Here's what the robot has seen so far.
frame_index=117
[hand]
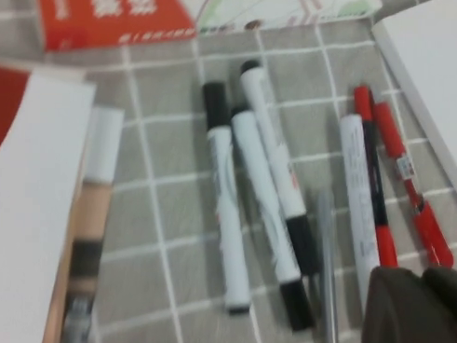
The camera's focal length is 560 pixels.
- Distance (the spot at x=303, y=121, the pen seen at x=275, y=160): 4.5 cm.
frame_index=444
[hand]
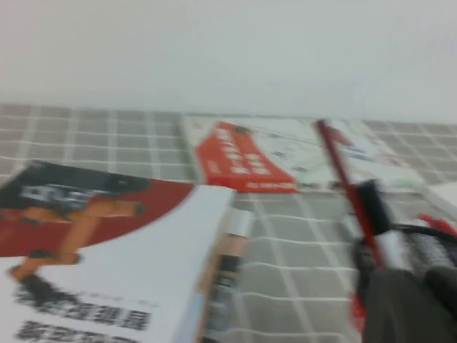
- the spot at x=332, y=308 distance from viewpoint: 43.3 cm.
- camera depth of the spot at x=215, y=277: 44.3 cm.
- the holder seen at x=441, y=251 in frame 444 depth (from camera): 50.5 cm.
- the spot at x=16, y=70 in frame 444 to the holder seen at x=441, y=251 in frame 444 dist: 54.6 cm.
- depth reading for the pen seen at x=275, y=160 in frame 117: 36.3 cm.
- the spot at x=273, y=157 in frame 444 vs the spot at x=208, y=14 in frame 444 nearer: The spot at x=273, y=157 in frame 444.
